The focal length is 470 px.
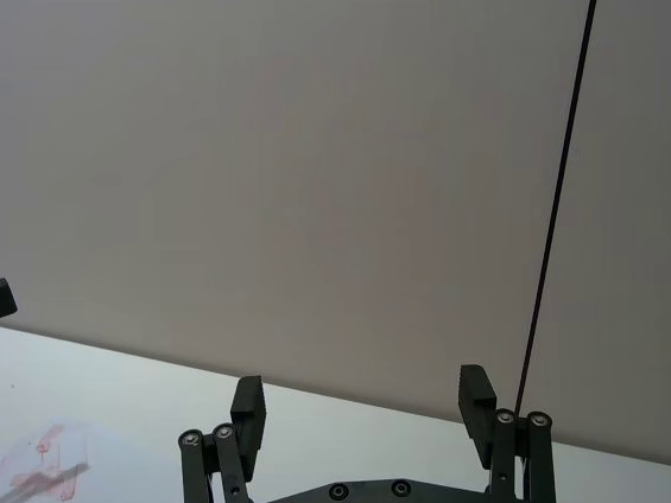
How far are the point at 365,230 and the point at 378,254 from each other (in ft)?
0.081

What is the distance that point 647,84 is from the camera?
0.294 m

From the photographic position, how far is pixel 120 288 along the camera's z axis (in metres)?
0.559

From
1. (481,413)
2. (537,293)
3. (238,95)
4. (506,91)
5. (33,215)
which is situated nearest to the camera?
(481,413)

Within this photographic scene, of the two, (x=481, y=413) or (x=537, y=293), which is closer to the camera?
(x=481, y=413)

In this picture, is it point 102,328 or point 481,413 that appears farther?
point 102,328

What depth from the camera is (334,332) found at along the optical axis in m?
0.474

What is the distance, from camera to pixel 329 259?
1.451 ft

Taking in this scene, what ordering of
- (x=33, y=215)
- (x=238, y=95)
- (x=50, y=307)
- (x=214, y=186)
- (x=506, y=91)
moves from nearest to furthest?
(x=506, y=91) < (x=238, y=95) < (x=214, y=186) < (x=33, y=215) < (x=50, y=307)

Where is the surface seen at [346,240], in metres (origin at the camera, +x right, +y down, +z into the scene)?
(0.010, -0.010, 0.428)

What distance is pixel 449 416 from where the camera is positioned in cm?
45.7

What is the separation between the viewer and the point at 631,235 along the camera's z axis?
0.331 metres

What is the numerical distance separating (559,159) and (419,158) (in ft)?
0.337

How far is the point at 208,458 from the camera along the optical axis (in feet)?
0.446

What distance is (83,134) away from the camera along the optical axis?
1.619ft

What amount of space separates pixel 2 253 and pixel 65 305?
0.108 meters

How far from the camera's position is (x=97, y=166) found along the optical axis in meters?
0.506

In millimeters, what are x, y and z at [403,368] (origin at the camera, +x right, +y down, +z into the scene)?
(67, 116, 458)

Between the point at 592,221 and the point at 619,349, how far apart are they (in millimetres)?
112

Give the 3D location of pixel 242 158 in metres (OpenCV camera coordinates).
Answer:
(-0.085, -0.086, 0.436)

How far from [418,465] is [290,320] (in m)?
0.188

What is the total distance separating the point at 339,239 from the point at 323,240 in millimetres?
16
